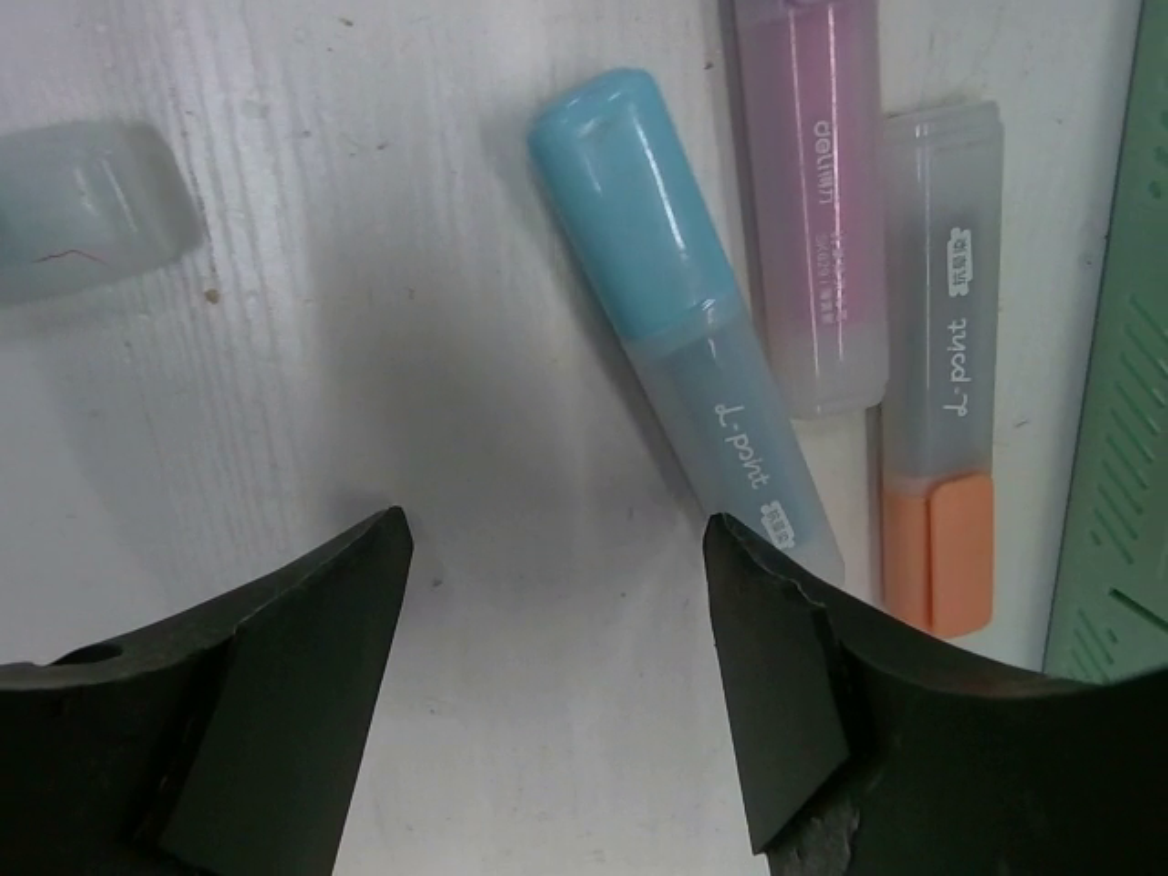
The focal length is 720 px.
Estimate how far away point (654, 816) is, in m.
0.20
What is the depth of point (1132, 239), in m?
0.14
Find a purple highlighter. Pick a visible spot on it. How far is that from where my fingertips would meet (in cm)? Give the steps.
Where the fingertips would meet: at (554, 528), depth ≈ 14.9 cm
Purple highlighter: at (809, 55), depth ≈ 11.9 cm
Forward = object depth − fingertip depth = 11.9 − 14.9 = -3.0 cm
Right of the fingertips ≈ 4.4 cm
Down from the fingertips ≈ -8.3 cm
Distance = √(forward² + right² + down²) = √((-3.0)² + 4.4² + (-8.3)²) = 9.9 cm
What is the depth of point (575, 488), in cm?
15.4
